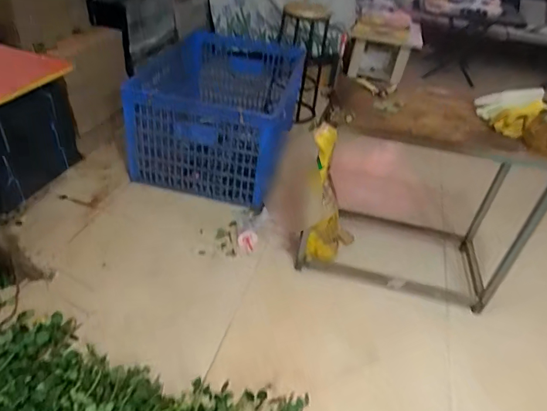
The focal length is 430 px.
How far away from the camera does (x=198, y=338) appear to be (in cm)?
172.1

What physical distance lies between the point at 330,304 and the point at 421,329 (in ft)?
1.21

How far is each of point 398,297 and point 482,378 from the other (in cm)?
40.8

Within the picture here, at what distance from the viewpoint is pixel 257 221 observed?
2.19 meters

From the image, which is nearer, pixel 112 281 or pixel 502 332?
pixel 112 281

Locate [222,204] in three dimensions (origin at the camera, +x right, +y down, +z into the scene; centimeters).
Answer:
(-27.6, -0.5, 231.2)

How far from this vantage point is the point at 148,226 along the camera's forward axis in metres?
2.01

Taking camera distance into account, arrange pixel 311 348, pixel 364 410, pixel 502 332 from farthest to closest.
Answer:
pixel 502 332 → pixel 311 348 → pixel 364 410

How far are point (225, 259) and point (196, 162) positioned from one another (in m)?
0.60

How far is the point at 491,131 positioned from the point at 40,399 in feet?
5.79

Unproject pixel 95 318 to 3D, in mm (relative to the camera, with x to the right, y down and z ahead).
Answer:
(-715, 453, 1691)

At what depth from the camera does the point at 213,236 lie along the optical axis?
81.56 inches

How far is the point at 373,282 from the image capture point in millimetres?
1908

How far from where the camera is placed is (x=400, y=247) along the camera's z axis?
232.1 cm

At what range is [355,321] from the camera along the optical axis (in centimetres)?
182.2

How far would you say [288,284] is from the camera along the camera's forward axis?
193.2cm

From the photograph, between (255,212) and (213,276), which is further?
(255,212)

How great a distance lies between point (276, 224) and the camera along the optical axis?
7.124 feet

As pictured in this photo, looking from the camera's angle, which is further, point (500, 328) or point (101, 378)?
point (500, 328)

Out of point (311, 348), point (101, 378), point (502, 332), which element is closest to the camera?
point (101, 378)

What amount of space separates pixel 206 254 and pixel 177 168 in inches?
22.30

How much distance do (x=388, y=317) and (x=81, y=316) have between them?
123.6 centimetres

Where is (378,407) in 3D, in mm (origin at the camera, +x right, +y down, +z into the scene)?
(376, 727, 1593)
